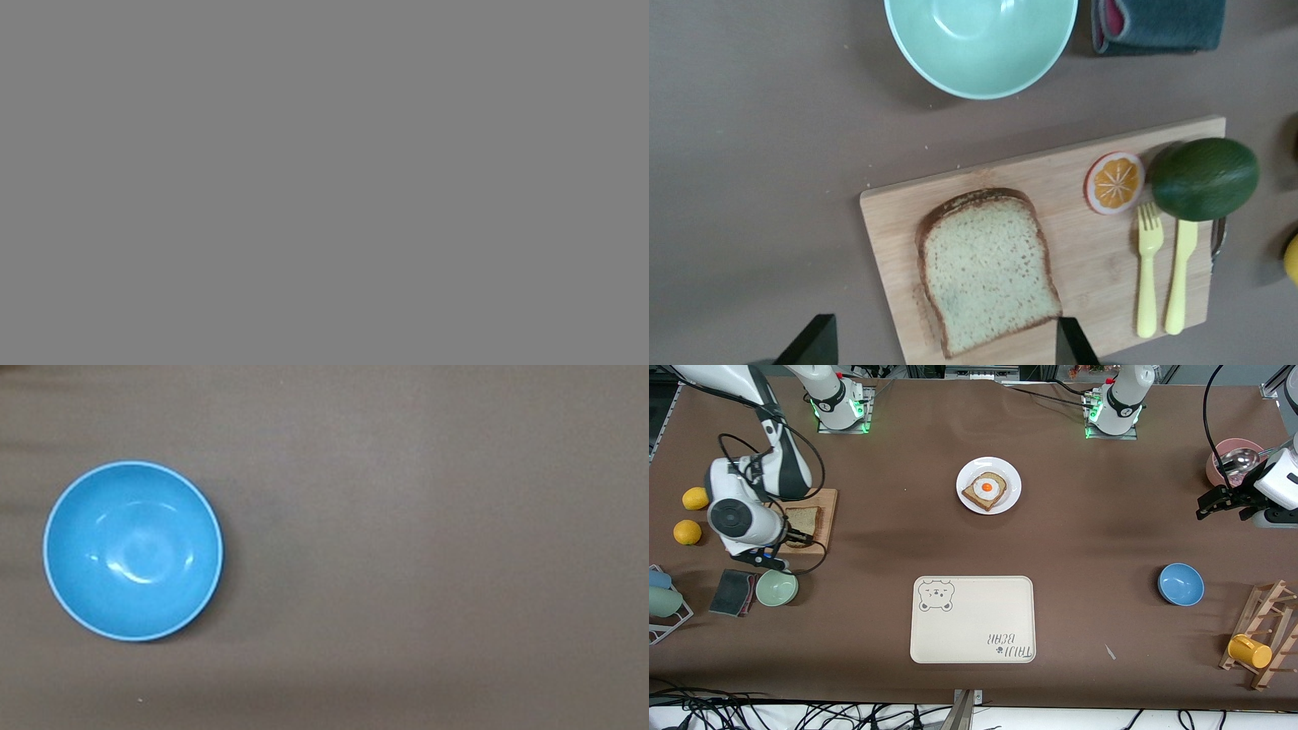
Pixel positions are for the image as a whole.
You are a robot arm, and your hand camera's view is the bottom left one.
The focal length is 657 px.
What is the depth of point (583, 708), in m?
0.551
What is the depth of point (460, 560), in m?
0.543
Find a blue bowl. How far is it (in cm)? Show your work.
Position in the image: (134, 553)
Endpoints: (42, 551), (224, 551)
Apparent size = 224 - 42 = 182 px
True size ≈ 13.7 cm
Depth = focal length * true size / apparent size = 657 * 13.7 / 182 = 49.5 cm
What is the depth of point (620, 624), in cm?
54.6
